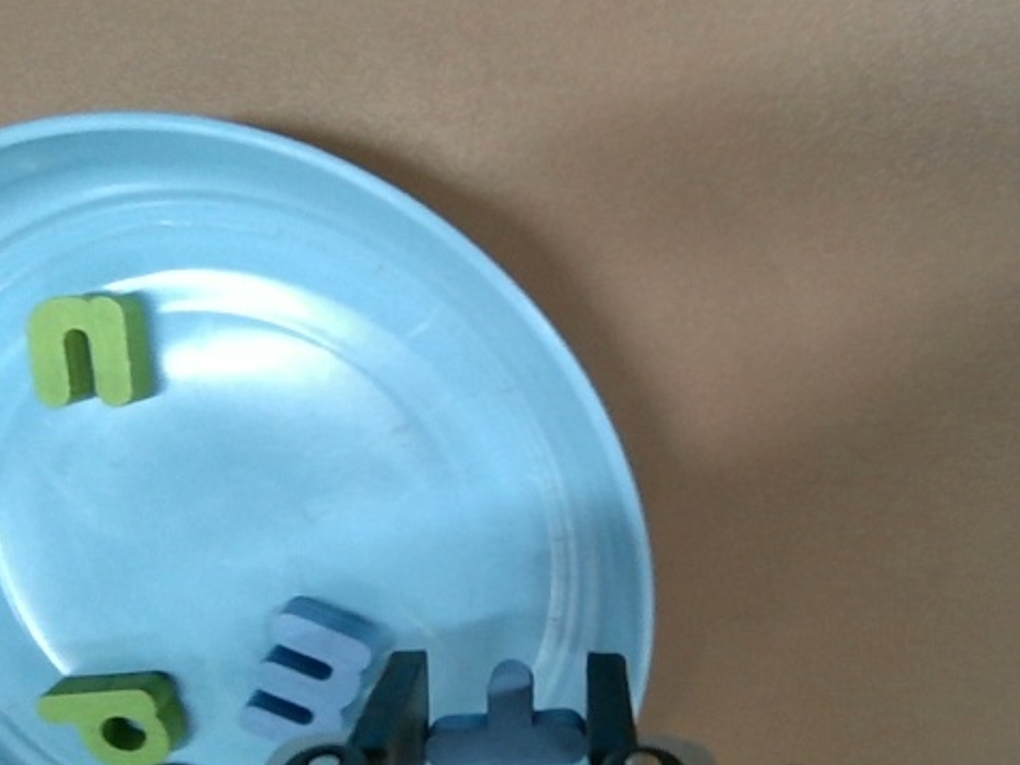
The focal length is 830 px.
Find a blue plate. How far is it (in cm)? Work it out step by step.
Pixel: (373, 438)
Edge pixels: (112, 114), (256, 665)
Apparent size = √((256 - 112)² + (665 - 114)²) = 570 px
Real size ≈ 12.7 cm
Distance from the camera = focal length × real size / apparent size = 830 × 12.7 / 570 = 18.5 cm
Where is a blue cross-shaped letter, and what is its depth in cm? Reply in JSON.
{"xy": [508, 740], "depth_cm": 14.9}
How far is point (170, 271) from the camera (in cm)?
17.8
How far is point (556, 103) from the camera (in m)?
0.17
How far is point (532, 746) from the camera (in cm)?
14.9
